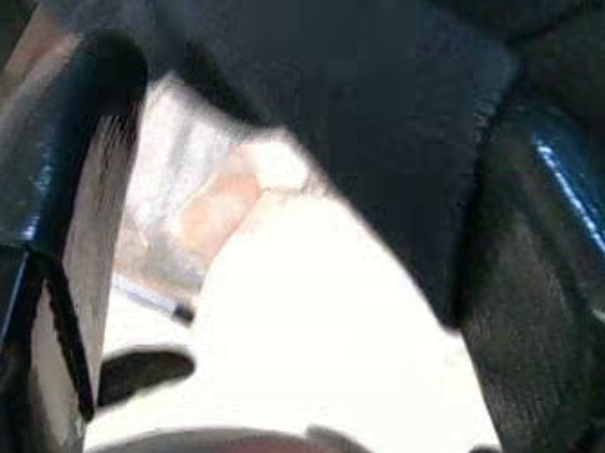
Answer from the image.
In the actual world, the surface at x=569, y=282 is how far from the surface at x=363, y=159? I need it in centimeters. about 2.7 cm
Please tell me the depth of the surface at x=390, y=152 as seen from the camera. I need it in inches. about 3.2 in
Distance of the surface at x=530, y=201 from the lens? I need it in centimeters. about 6.8 cm
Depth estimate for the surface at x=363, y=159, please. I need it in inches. about 3.3 in
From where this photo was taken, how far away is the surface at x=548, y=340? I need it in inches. about 2.7 in
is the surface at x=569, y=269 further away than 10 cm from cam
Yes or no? no
